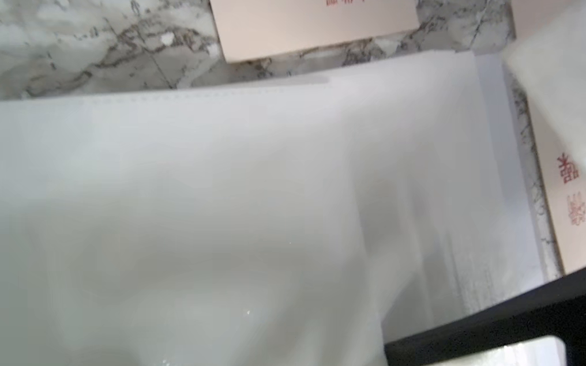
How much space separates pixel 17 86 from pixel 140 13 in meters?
0.05

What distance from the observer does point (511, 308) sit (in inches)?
4.81

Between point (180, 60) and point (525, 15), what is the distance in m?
0.17

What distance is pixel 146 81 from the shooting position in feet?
0.45

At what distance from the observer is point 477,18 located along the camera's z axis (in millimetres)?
186

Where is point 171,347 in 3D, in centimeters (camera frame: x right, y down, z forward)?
(-3.9, 4.9, 12.2)

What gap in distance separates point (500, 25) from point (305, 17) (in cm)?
10.1

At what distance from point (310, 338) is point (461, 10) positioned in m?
0.15

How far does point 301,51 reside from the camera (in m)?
0.16

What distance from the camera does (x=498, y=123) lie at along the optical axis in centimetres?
18.5

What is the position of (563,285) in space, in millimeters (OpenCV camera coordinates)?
(80, 29, 118)

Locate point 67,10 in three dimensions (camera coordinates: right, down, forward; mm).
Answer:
(-78, -56, 129)

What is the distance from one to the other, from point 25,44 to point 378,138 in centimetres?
12.8

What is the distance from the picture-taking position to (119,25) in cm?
13.5

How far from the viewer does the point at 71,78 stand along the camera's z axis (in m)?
0.13

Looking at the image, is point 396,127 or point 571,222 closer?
point 396,127

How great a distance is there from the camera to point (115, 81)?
0.13 meters

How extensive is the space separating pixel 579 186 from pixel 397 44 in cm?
12.0

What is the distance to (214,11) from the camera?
0.472 ft

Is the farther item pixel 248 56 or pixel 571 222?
pixel 571 222

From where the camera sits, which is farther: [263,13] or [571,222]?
[571,222]
